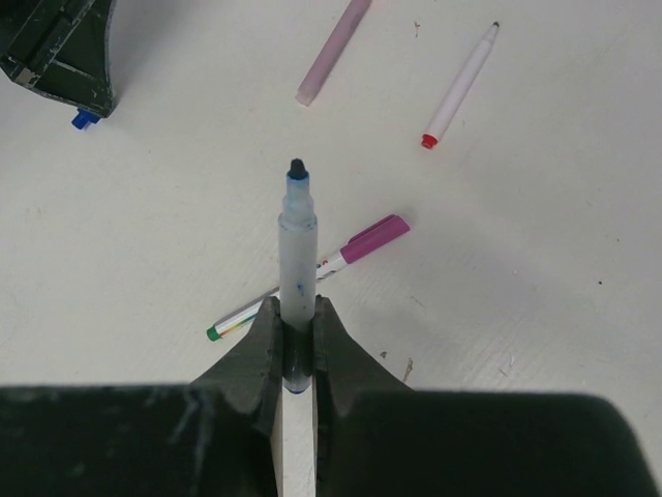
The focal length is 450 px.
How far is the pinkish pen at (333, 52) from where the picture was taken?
The camera is 0.294 m from the pinkish pen at (333, 52).
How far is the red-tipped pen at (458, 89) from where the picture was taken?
The camera is 0.274 m from the red-tipped pen at (458, 89).
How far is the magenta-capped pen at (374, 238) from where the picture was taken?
The camera is 0.264 m from the magenta-capped pen at (374, 238).
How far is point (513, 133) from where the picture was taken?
The camera is 0.265 m from point (513, 133).
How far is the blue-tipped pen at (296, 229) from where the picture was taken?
The camera is 0.097 m from the blue-tipped pen at (296, 229).
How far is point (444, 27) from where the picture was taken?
The camera is 0.285 m from point (444, 27).
